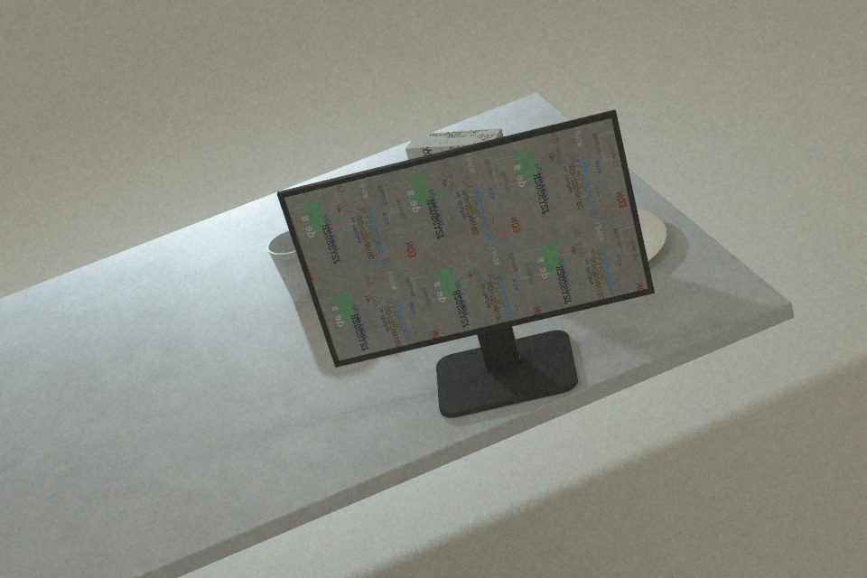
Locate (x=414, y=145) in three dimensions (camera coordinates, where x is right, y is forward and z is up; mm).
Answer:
(-34, 2905, 252)

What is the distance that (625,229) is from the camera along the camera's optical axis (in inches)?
97.83

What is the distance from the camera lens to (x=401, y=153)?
3399mm

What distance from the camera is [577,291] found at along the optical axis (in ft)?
8.319

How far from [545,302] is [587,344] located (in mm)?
134

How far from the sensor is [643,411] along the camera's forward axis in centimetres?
350.4

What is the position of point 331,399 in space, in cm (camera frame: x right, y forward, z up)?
(-16.5, 268.0, -17.9)

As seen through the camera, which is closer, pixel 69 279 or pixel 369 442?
pixel 369 442

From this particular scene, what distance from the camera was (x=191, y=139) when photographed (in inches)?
210.87

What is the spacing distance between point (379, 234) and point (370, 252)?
34 millimetres

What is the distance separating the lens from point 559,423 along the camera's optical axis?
11.624 feet

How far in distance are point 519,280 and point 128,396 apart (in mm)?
758

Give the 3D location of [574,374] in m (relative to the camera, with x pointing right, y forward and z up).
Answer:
(0.218, 2.552, -0.132)

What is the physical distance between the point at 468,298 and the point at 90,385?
77.3 centimetres

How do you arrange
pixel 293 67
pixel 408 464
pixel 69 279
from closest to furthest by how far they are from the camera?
1. pixel 408 464
2. pixel 69 279
3. pixel 293 67

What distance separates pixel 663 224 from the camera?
2861mm

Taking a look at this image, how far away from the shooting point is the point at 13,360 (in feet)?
10.037

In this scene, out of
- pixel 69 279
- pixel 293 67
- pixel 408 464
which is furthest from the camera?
pixel 293 67

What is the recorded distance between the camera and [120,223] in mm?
4947

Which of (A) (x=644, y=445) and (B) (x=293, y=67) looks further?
(B) (x=293, y=67)

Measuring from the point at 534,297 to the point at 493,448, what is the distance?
1.039m

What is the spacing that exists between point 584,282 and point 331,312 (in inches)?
15.36

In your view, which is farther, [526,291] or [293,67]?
[293,67]
